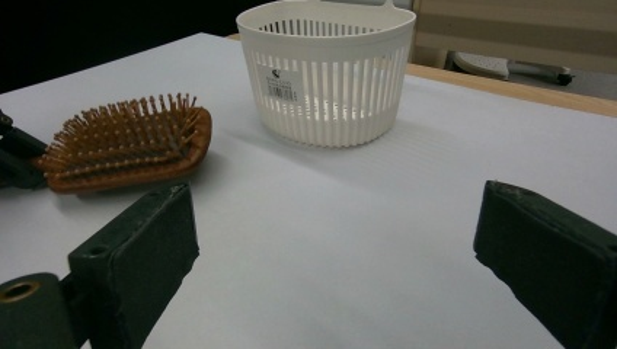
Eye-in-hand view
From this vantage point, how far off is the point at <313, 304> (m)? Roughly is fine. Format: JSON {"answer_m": 0.17}
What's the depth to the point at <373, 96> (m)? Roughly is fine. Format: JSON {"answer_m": 0.26}
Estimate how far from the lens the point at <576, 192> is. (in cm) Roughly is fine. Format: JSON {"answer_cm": 23}
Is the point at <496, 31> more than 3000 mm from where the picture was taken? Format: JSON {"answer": false}
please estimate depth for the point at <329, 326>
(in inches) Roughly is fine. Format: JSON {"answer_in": 6}
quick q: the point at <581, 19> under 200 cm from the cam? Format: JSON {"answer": true}
